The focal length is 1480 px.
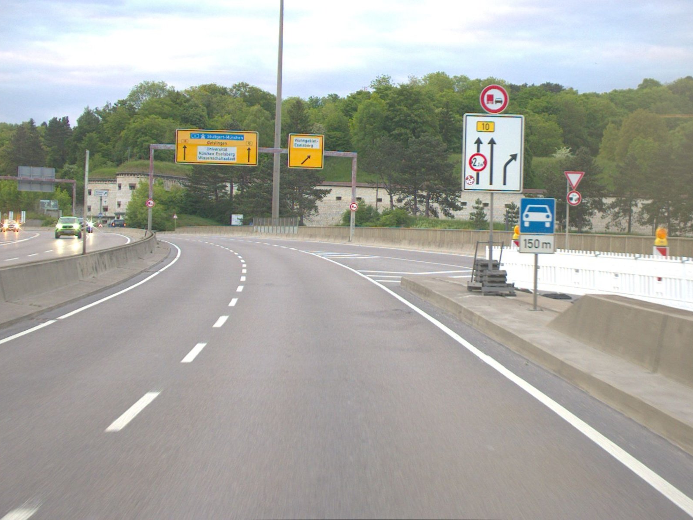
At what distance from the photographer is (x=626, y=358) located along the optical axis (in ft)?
52.3

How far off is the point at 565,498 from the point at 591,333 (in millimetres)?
10014

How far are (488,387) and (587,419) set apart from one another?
273 centimetres

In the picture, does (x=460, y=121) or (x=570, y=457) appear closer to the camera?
(x=570, y=457)

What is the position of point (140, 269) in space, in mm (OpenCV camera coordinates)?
(-6245, 287, 45114)

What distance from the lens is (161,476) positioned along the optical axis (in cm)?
954

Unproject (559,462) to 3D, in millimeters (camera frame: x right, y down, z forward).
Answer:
(1447, 1369, 10080)

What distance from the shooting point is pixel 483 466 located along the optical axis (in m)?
9.95

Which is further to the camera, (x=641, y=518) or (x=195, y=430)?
(x=195, y=430)

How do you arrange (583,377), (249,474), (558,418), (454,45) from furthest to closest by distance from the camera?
1. (454,45)
2. (583,377)
3. (558,418)
4. (249,474)

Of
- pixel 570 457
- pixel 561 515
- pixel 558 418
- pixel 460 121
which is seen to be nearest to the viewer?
pixel 561 515

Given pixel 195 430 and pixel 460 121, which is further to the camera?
pixel 460 121

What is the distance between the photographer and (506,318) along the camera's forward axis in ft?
73.7

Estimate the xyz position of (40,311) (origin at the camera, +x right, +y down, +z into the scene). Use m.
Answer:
(-5.28, 0.88, 25.66)

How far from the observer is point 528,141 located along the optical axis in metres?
30.4

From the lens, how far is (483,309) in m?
24.9

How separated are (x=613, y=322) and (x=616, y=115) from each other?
13.8 metres

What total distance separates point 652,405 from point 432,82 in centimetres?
1922

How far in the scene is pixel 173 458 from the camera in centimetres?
1023

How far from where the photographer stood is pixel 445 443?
10.9 m

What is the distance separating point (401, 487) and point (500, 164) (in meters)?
21.8

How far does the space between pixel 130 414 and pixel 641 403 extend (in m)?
4.33

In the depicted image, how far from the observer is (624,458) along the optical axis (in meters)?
10.2
